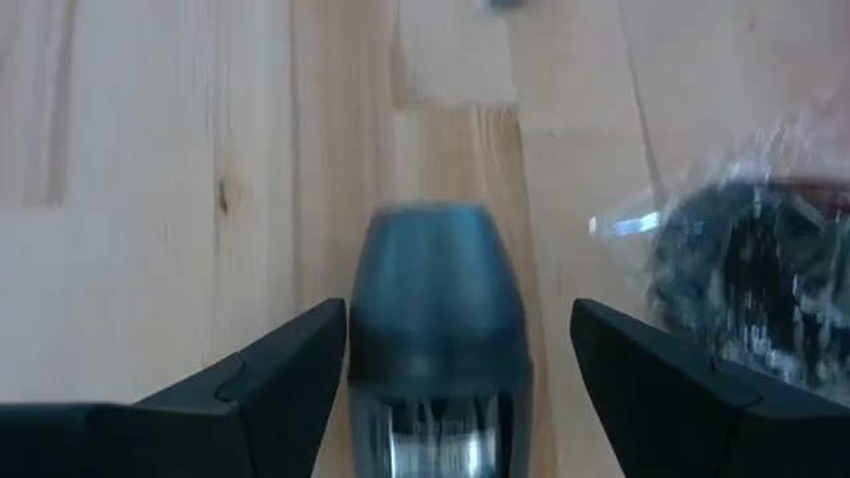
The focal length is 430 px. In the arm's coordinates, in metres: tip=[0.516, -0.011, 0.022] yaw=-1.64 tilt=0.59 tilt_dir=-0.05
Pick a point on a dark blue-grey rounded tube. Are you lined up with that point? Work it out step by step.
Dark blue-grey rounded tube: at (438, 299)
Going straight down, the gripper lands at: (467, 317)
Offset right in the image: about -0.007 m
Offset up in the image: about 0.004 m
Image right, in the arm's axes = (cos(yaw), sin(yaw)) = (cos(-1.64), sin(-1.64)) = (-0.069, -0.998)
Image up, in the arm's axes = (-sin(yaw), cos(yaw)) = (0.998, -0.069)
Move = offset right * image right + offset up * image up = -0.007 * (-0.069, -0.998) + 0.004 * (0.998, -0.069) = (0.004, 0.007) m
New position = tip + move = (0.516, -0.011) + (0.004, 0.007) = (0.520, -0.004) m
Length of the move = sqrt(0.004^2 + 0.007^2) = 0.008 m
Lined up (within 0.02 m)? 0.008 < 0.02, so yes
